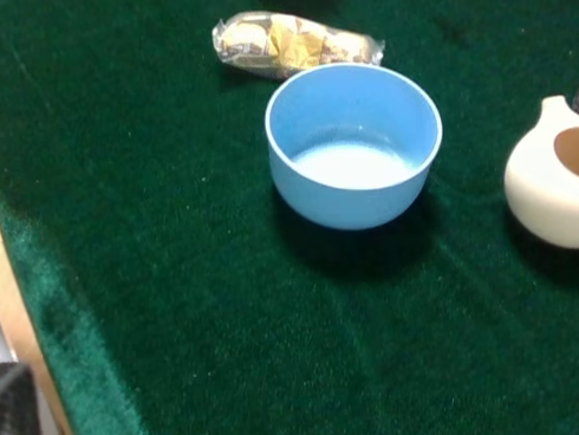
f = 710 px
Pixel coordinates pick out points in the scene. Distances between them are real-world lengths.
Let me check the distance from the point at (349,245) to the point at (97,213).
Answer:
About 170mm, straight-line.
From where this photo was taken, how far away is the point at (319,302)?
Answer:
Looks like 441mm.
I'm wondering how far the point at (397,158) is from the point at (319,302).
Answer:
My estimate is 132mm.
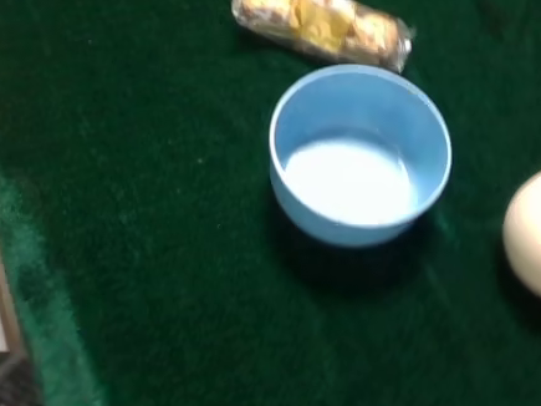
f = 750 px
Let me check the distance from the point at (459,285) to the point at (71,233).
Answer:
About 250mm, straight-line.
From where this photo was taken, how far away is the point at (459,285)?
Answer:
Looks like 485mm.
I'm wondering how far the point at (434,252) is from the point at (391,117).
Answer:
My estimate is 96mm.
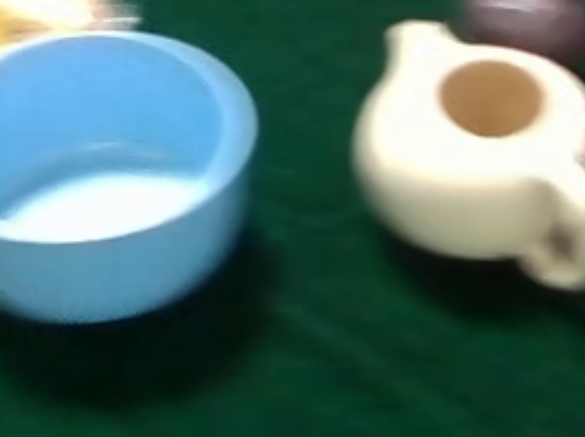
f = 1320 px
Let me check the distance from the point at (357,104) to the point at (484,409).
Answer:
About 173mm, straight-line.
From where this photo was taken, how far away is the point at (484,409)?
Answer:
Looks like 461mm.
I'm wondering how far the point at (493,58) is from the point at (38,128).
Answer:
My estimate is 181mm.
